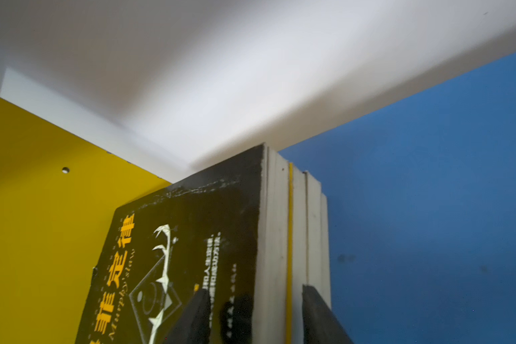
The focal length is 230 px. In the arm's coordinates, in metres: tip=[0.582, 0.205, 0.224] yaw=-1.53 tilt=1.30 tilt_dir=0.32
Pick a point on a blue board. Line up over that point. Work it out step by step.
Blue board: at (457, 183)
Where the gripper would land: (249, 299)
Gap right in the picture: about 0.085 m
Gap up in the picture: about 0.042 m
Picture right, in the arm's axes = (cos(yaw), sin(yaw)) = (cos(-1.53), sin(-1.53)) = (0.041, -0.999)
Picture up, in the arm's axes = (-sin(yaw), cos(yaw)) = (0.999, 0.041)
Move = gap right * picture right + gap up * picture up = 0.085 * (0.041, -0.999) + 0.042 * (0.999, 0.041) = (0.045, -0.083) m
Target = tip + move = (0.582, 0.205) + (0.045, -0.083) = (0.627, 0.122) m
Length of the move = sqrt(0.045^2 + (-0.083)^2) = 0.094 m
Lined up before the move (within 0.02 m)? 0.094 >= 0.02, so no
